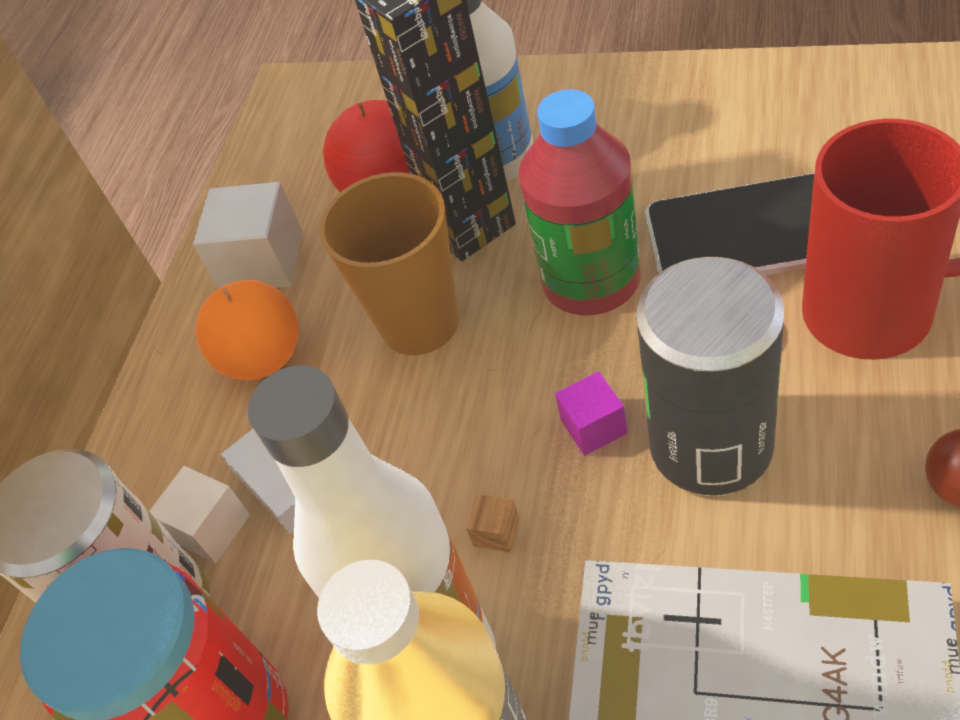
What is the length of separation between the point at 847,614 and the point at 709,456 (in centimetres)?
9.6

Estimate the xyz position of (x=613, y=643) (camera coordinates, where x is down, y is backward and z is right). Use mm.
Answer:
(135, -502, 63)

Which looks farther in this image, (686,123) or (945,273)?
(686,123)

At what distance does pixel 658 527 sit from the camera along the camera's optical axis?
0.553 meters

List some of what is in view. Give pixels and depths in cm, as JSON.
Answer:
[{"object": "bottle", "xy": [580, 208], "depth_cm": 57.1}, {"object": "can", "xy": [711, 372], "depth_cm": 46.5}]

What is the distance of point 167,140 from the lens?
6.271 ft

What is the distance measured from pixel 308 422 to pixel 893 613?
0.985 feet

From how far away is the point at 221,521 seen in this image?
22.88 inches

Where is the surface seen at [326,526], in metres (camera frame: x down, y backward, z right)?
(0.061, -0.386, -0.056)

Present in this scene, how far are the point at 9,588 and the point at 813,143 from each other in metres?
0.769

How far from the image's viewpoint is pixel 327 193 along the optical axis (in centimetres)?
75.3

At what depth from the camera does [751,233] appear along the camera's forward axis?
25.55 inches

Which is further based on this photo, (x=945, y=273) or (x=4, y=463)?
(x=4, y=463)

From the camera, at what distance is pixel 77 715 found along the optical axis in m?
0.414

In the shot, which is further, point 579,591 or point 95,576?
point 579,591

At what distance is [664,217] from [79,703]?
43.8 centimetres

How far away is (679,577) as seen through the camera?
1.691 ft

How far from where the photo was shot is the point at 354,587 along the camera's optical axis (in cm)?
33.6
